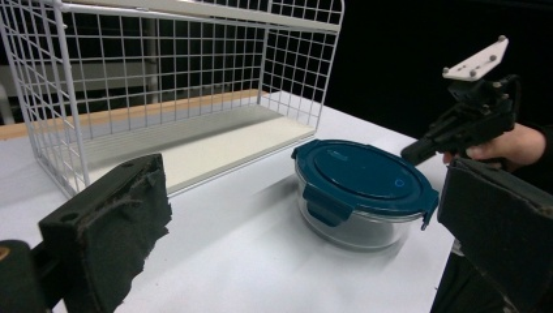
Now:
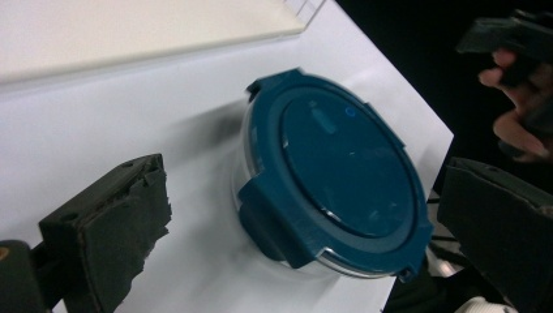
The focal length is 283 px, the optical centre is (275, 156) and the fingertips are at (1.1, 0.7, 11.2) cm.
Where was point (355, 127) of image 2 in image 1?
[361, 155]
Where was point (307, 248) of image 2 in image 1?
[346, 205]
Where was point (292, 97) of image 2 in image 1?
[317, 151]
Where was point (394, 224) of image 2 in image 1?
[405, 191]
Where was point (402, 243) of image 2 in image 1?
[416, 199]
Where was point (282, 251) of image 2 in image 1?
[336, 215]
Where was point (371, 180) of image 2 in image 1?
[379, 175]
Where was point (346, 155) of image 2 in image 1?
[360, 168]
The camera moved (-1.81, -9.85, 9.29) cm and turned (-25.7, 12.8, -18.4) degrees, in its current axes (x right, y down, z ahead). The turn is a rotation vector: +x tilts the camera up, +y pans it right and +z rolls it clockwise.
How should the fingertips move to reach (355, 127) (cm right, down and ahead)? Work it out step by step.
In image 1: (361, 155)
Lens distortion: small
With the camera's turn undone = (361, 155) rotated by (25.7, -12.8, 18.4) degrees = (317, 43)
Parallax in y = 43 - 127 = -84 px
Pixels from centre = 43 - 156 = -113 px
Depth = (focal length × move down - pixels from centre × move ahead) / parallax = (283 × (-9.85) - (-113) × 9.29) / (-84) = (-2787.55 - (-1049.77)) / (-84) = -1737.78 / (-84) = 20.7 cm
Right of the camera = (x - centre x) × depth / focal length = (355 - 275) × 20.7 / 283 = 5.9 cm
Down from the camera = (y - centre y) × depth / focal length = (127 - 156) × 20.7 / 283 = -2.1 cm
Offset = (right, down, depth) - fingertips = (5.9, -2.1, 20.7) - (1.1, 0.7, 11.2) = (4.8, -2.8, 9.5) cm
Between the fingers? no
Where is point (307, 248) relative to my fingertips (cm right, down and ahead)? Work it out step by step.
In image 1: (346, 205)
Lens distortion: small
With the camera's turn undone = (346, 205) rotated by (25.7, -12.8, 18.4) degrees = (284, 87)
Parallax in y = 87 - 248 = -161 px
Pixels from centre = 87 - 156 = -69 px
Depth = (focal length × move down - pixels from centre × move ahead) / parallax = (283 × (-9.85) - (-69) × 9.29) / (-161) = (-2787.55 - (-641.01)) / (-161) = -2146.54 / (-161) = 13.3 cm
Right of the camera = (x - centre x) × depth / focal length = (307 - 275) × 13.3 / 283 = 1.5 cm
Down from the camera = (y - centre y) × depth / focal length = (248 - 156) × 13.3 / 283 = 4.3 cm
Offset = (right, down, depth) - fingertips = (1.5, 4.3, 13.3) - (1.1, 0.7, 11.2) = (0.4, 3.6, 2.1) cm
Between the fingers? no
